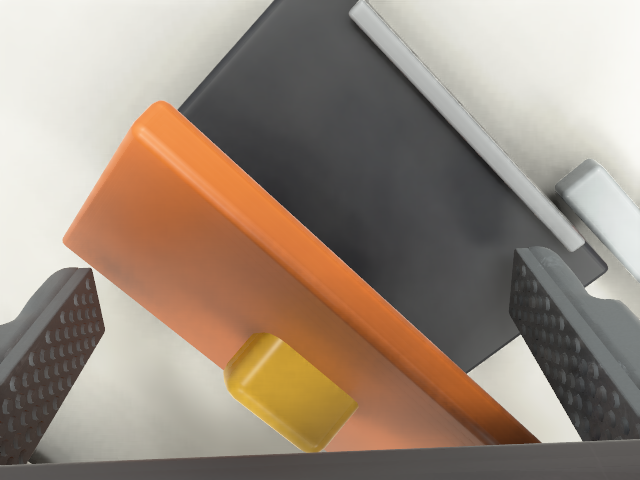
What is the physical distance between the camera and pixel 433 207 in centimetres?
17.0

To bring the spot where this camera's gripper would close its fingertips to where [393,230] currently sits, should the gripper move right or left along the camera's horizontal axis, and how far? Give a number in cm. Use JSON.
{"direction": "right", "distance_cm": 2.5}

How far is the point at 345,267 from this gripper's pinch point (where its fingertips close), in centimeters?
6.4

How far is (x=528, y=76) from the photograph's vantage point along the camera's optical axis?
0.183m

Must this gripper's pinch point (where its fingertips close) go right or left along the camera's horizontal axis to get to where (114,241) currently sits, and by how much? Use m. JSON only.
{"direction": "left", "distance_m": 0.043}

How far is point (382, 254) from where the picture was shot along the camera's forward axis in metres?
0.177

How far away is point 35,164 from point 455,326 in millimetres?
146

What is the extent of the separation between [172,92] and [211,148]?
0.107 metres

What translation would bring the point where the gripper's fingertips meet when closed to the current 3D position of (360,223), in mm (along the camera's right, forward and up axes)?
(16, 10, 18)

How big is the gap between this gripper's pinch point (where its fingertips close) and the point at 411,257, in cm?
3.5

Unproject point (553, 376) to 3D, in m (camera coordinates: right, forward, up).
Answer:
(0.051, 0.132, -0.030)

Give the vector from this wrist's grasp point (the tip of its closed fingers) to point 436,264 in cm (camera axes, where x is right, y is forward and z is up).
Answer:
(3.8, 1.4, 0.6)

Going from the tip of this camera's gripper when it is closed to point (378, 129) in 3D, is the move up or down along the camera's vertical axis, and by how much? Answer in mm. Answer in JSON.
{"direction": "up", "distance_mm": 43}

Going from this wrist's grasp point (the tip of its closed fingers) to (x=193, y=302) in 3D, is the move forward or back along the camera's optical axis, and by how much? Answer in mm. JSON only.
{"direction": "back", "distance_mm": 20}

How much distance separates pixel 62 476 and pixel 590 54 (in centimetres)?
17.5

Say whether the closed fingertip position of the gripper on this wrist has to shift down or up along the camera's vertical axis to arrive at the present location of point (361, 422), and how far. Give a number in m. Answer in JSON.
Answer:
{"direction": "down", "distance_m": 0.030}

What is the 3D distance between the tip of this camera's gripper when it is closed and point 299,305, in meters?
0.058

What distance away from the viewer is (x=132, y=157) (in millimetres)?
94

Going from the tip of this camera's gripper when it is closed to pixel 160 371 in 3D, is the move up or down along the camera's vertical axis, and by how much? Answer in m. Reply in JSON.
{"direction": "down", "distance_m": 0.037}

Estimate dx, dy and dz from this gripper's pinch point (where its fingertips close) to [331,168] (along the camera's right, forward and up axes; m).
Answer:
(0.007, 0.003, 0.033)
